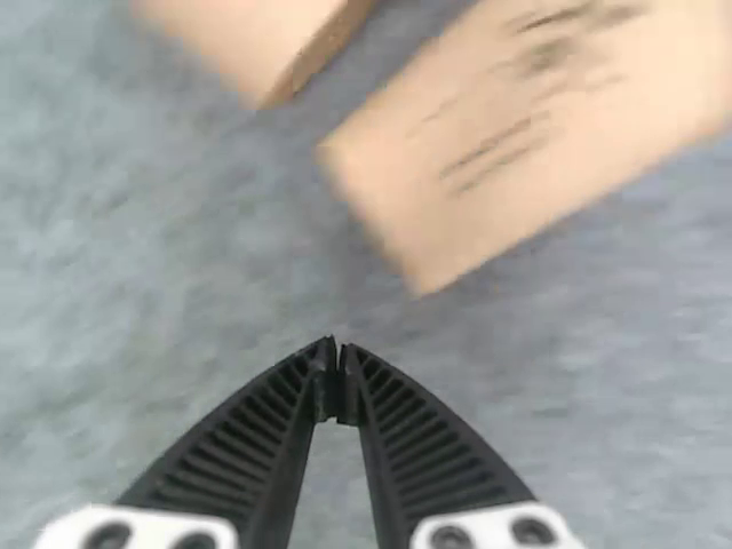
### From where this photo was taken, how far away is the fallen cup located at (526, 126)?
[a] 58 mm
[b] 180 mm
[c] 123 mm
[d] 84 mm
c

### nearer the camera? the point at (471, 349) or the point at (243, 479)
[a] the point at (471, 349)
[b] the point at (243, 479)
b

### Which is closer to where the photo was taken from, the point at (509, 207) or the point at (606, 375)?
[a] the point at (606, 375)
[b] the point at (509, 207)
b

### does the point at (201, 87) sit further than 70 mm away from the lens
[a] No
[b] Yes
b

